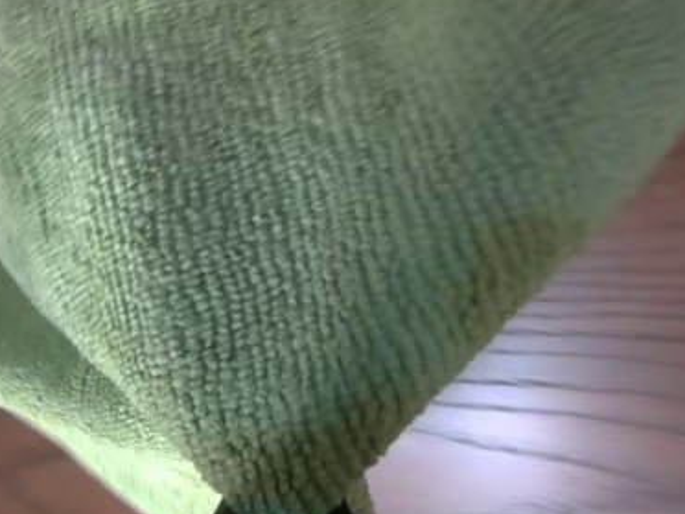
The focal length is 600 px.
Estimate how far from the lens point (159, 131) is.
4.8 inches from the camera.
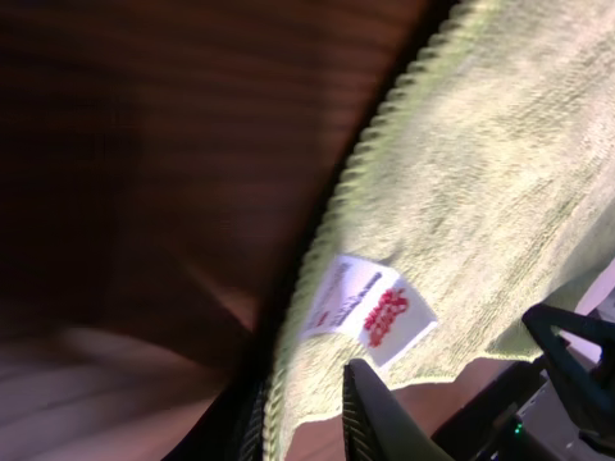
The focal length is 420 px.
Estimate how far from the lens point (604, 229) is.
10.7 inches from the camera.
